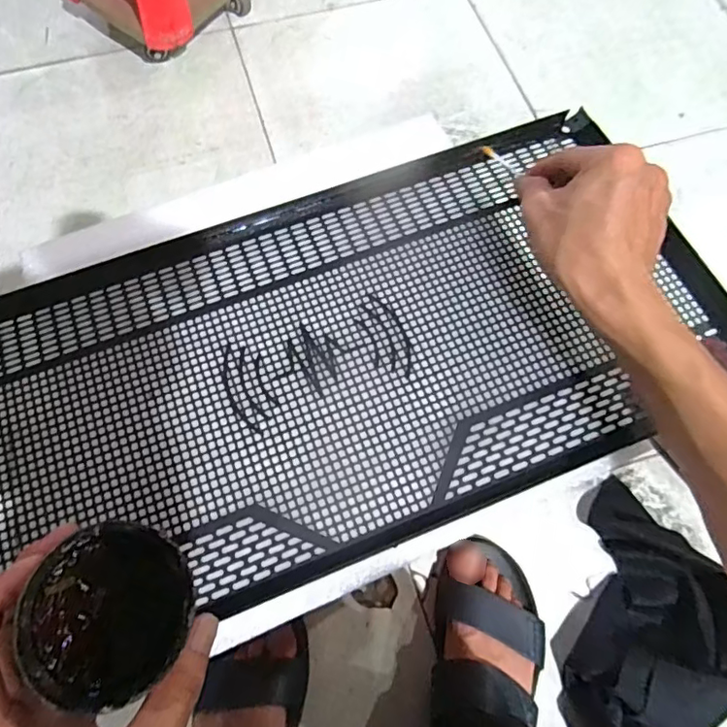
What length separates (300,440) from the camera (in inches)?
13.40

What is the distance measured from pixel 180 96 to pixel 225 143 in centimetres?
11.6

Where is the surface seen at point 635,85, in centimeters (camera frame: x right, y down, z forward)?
(40.8, -42.6, 84.9)

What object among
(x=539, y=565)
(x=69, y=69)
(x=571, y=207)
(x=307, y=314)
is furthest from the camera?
(x=69, y=69)

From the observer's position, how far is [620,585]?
608mm

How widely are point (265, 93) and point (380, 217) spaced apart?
513 mm

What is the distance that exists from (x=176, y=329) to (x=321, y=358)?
10.1 centimetres

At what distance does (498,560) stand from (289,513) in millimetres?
340

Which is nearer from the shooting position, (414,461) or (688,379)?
(688,379)

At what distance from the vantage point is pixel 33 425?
0.323 meters

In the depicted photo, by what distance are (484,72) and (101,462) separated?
80.5 centimetres

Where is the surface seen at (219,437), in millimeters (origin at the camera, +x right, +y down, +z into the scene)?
(-92, 46, 335)

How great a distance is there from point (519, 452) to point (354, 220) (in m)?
0.194

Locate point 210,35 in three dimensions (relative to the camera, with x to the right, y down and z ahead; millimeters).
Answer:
(-248, -528, 806)

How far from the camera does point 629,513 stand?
2.046ft

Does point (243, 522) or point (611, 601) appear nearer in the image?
point (243, 522)

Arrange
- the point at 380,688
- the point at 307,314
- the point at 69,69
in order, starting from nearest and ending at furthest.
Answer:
the point at 307,314 < the point at 380,688 < the point at 69,69

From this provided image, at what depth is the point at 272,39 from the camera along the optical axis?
2.660 feet

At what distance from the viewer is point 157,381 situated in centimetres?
34.0

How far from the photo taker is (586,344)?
0.380 meters

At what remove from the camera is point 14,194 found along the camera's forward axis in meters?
0.688

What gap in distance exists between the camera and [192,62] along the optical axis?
78.4cm

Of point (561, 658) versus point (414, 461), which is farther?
point (561, 658)
